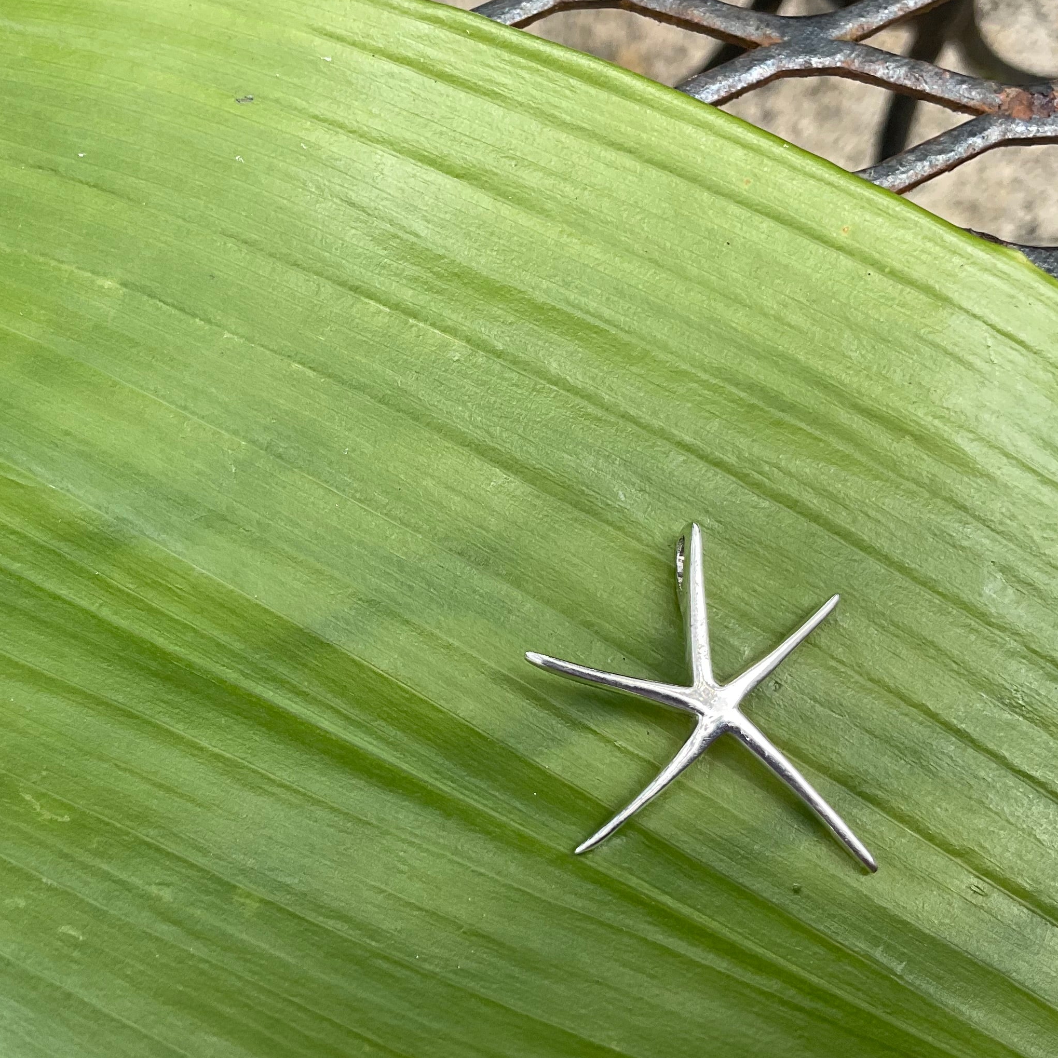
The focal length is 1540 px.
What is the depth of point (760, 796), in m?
0.162
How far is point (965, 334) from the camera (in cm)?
16.8
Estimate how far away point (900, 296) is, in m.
0.168
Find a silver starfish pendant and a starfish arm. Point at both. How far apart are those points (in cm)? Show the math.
Silver starfish pendant: at (709, 703), depth ≈ 15.8 cm
Starfish arm: at (617, 682), depth ≈ 16.1 cm
Difference in the image plane ≈ 0.9 cm
Depth difference = 16.1 - 15.8 = 0.3 cm
Total distance = √(difference in the image plane² + depth difference²) = √(0.9² + 0.3²) = 0.9 cm
